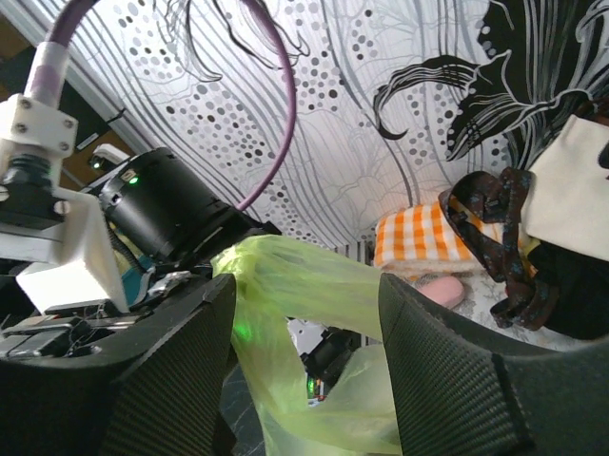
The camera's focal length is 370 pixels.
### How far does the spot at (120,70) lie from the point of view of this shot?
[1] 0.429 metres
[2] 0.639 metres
2

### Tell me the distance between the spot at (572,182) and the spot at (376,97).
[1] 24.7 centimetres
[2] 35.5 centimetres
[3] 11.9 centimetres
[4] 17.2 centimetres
2

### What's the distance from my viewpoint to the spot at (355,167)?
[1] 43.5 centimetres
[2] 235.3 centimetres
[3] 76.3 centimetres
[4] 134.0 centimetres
3

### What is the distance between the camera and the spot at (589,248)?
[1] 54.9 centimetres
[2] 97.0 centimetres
1

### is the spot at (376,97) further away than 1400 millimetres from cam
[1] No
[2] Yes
1

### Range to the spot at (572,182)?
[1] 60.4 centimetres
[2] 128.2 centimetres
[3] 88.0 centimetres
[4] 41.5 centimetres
1

